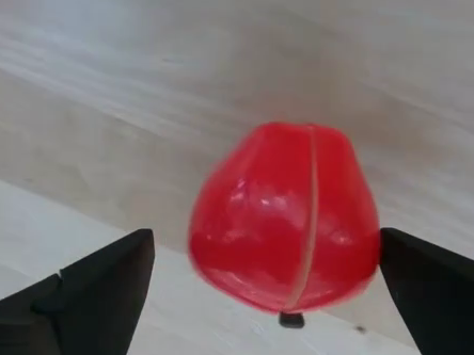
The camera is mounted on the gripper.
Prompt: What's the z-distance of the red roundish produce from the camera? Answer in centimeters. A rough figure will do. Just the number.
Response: 9

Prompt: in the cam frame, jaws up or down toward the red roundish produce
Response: up

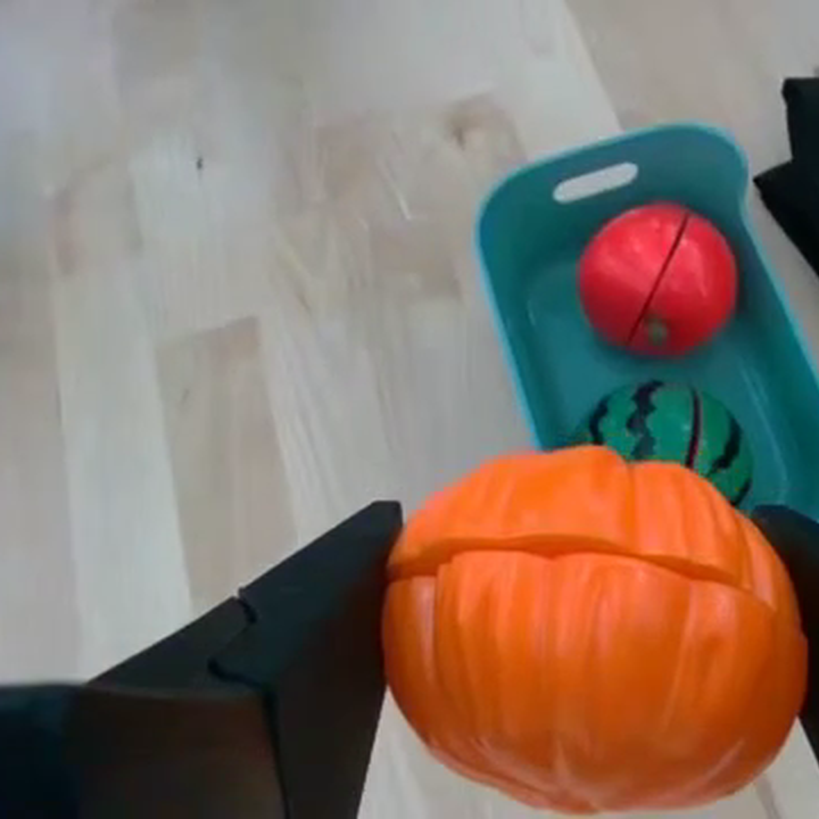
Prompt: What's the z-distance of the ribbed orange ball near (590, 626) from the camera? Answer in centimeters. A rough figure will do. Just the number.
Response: 7

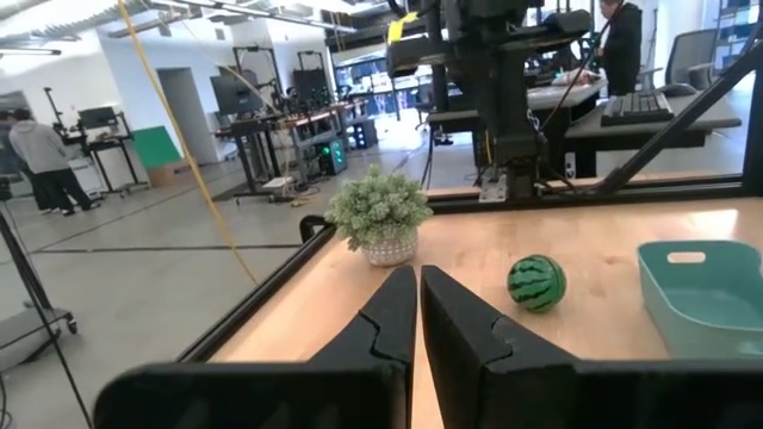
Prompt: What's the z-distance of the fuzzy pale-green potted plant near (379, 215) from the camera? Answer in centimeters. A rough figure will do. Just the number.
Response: 53

